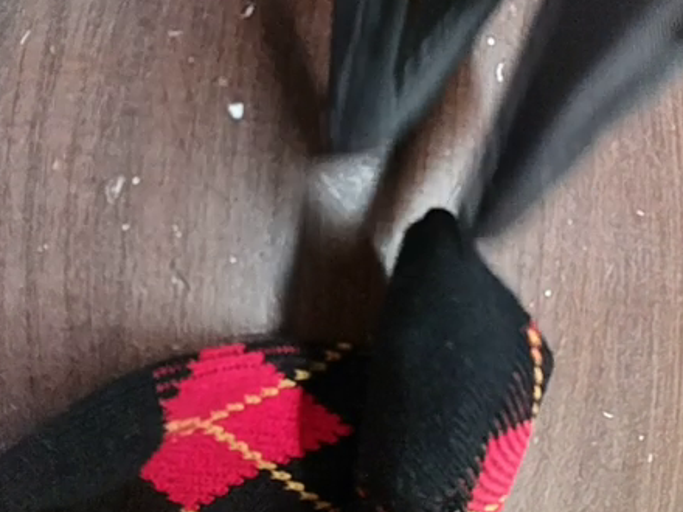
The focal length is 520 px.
(1) Estimate the camera's range to pixel [399, 332]. Tell me briefly.
Solution: About 0.08 m from the camera.
(2) What distance is pixel [42, 480] from the camera at? Answer in a sentence.
Solution: The depth is 0.08 m.
(3) what is distance of pixel [104, 287] to the camera
Answer in a sentence.
Solution: That's 0.09 m.
(4) Can you tell how far pixel [294, 31] is from the camera? Answer in a sentence.
Solution: That's 0.10 m.
(5) Compare the depth of pixel [654, 315] and pixel [78, 214]; which is closer to the camera? Answer in a sentence.
Solution: The nearer one is pixel [78, 214].
(6) Is the separation between pixel [345, 98] and the camera under 0.047 m? Yes or no?
Solution: No.
